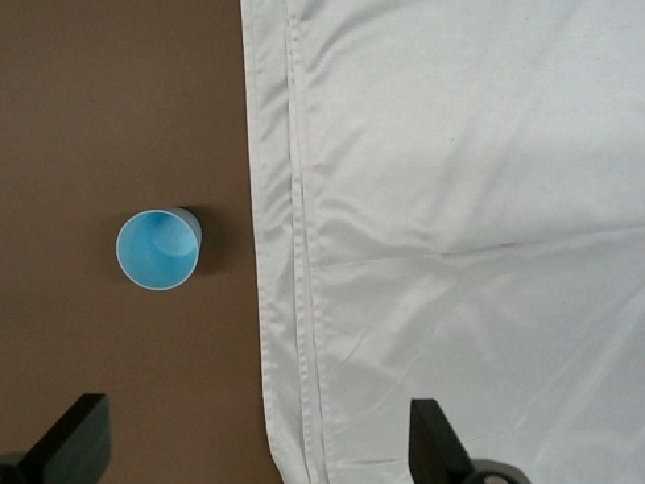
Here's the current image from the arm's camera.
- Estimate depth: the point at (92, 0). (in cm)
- 48.8 centimetres
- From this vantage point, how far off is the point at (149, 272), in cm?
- 50.1 centimetres
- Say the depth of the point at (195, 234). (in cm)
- 48.3 centimetres
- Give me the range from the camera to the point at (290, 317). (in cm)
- 57.3 centimetres
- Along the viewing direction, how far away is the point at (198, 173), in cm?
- 53.4 centimetres
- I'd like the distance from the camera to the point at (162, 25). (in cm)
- 49.9 centimetres
